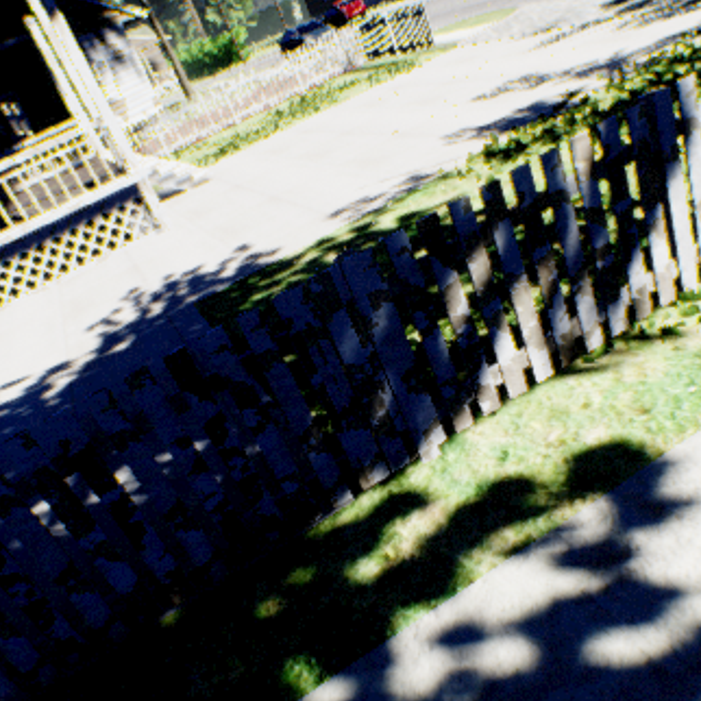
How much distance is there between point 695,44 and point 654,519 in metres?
9.23

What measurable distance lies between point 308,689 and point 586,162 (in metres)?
3.02

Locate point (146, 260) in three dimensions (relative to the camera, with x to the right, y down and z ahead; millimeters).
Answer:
(-3228, -1408, 11326)

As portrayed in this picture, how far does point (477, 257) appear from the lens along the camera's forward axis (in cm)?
373

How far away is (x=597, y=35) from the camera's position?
13.2 meters

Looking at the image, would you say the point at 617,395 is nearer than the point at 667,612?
No

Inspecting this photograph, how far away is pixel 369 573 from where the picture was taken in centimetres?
339

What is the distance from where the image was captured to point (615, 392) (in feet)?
12.8

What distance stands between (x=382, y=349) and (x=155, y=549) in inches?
60.8

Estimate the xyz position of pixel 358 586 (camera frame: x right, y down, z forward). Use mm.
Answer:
(43, 1162, 3339)

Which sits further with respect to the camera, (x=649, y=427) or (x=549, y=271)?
(x=549, y=271)

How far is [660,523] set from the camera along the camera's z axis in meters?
2.98

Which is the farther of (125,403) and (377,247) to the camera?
(377,247)

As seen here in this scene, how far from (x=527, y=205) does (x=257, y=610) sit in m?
2.54

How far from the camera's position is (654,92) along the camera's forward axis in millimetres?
3928

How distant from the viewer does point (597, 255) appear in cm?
403

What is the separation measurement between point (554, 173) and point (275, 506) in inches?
91.3

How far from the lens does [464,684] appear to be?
2654mm

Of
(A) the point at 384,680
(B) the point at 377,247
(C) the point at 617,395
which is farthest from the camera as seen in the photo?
(B) the point at 377,247

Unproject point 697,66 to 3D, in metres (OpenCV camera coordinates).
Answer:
(4.40, -3.56, 8.96)

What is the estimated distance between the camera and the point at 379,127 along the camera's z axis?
13.6 metres

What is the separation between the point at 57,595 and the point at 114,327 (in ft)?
16.4

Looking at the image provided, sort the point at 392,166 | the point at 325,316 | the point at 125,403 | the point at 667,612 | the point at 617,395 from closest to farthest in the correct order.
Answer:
the point at 667,612
the point at 325,316
the point at 617,395
the point at 125,403
the point at 392,166
